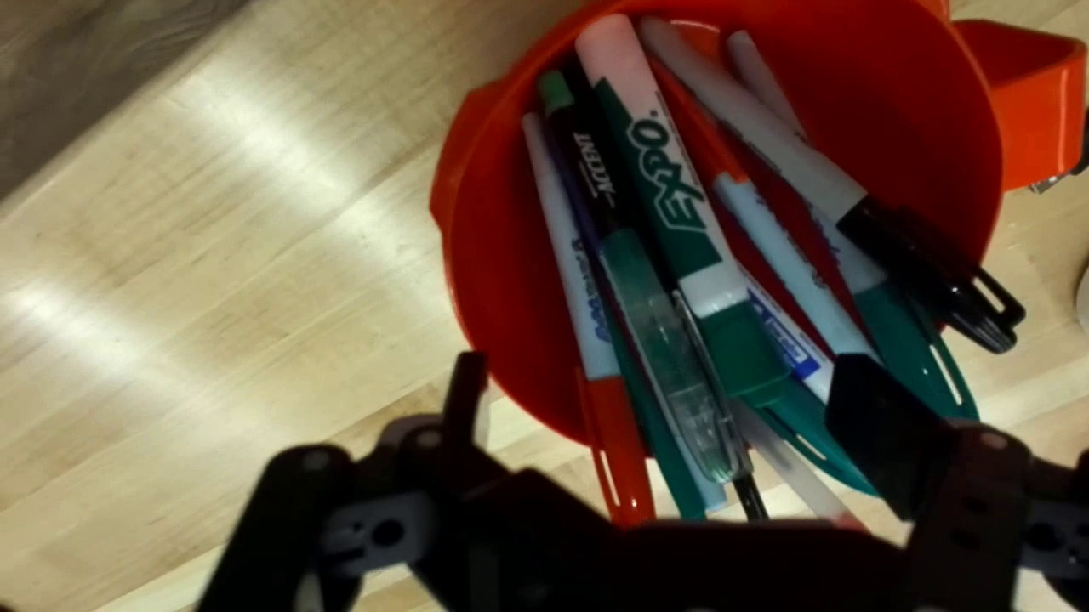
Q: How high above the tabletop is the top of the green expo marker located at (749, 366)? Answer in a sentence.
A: Measured up from the tabletop, the highest point of the green expo marker located at (749, 366) is at 3.6 inches.
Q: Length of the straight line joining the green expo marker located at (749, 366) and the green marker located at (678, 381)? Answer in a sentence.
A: Going straight from the green expo marker located at (749, 366) to the green marker located at (678, 381) covers 0.7 inches.
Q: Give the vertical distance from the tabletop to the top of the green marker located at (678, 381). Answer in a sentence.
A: Measured up from the tabletop, the highest point of the green marker located at (678, 381) is at 3.9 inches.
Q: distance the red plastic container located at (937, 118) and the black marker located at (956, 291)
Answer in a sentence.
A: The direct distance between the red plastic container located at (937, 118) and the black marker located at (956, 291) works out to 1.7 inches.
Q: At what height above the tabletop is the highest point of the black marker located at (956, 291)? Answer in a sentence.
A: Measured up from the tabletop, the highest point of the black marker located at (956, 291) is at 3.8 inches.
